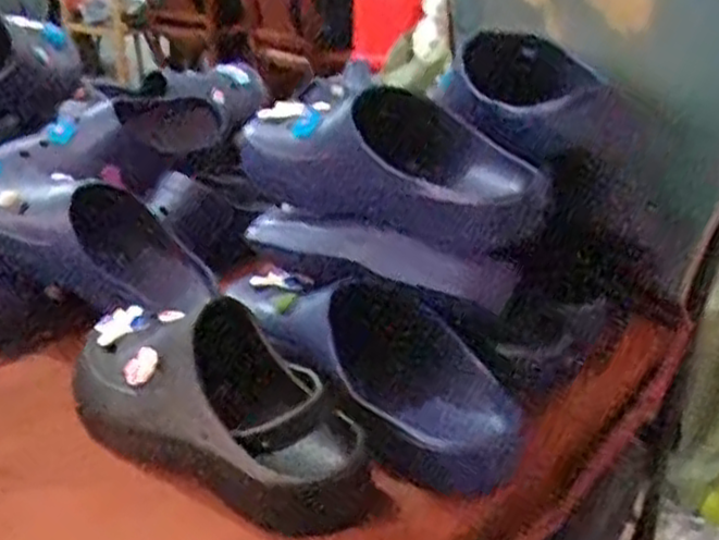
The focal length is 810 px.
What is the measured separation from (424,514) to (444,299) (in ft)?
0.536

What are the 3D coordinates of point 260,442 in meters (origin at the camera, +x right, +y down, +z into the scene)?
(-0.065, 0.113, 0.529)

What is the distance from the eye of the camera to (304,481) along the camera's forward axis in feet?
1.646

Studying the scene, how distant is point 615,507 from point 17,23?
35.93 inches

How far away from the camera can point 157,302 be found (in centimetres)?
74.1

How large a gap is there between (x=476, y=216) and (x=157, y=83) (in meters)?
0.737

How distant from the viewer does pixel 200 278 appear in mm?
772

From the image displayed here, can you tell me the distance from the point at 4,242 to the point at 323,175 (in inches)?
11.46

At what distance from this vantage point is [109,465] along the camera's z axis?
56.8cm

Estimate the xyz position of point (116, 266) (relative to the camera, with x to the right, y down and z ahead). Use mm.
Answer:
(-223, -3, 748)

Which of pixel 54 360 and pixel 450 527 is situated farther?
pixel 54 360

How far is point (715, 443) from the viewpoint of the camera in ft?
4.871

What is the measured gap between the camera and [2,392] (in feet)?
2.132

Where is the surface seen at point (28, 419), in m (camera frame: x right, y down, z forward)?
(-0.252, 0.114, 0.620)

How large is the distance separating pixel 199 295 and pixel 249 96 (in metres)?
0.504

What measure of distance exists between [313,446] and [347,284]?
13.6 centimetres

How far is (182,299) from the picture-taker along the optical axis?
75.9 cm

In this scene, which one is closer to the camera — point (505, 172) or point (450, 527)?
point (450, 527)

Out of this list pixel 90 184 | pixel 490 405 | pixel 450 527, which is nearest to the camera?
pixel 450 527

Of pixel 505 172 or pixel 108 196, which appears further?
pixel 108 196

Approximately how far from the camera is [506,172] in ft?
2.035

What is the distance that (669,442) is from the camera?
148.8 cm

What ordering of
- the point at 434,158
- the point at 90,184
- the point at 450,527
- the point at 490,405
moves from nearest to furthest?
1. the point at 450,527
2. the point at 490,405
3. the point at 434,158
4. the point at 90,184
